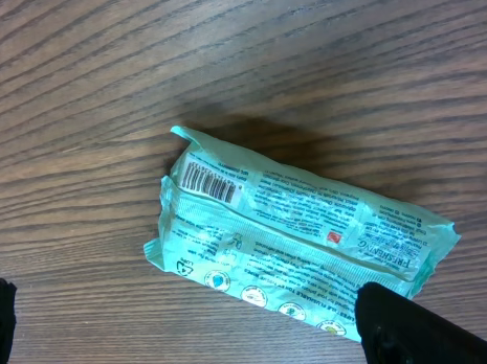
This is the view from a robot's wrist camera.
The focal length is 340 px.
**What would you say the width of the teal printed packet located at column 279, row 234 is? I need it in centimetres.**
It's about 6.5 centimetres across.

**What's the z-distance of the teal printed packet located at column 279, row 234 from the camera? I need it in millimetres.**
Around 145 millimetres.

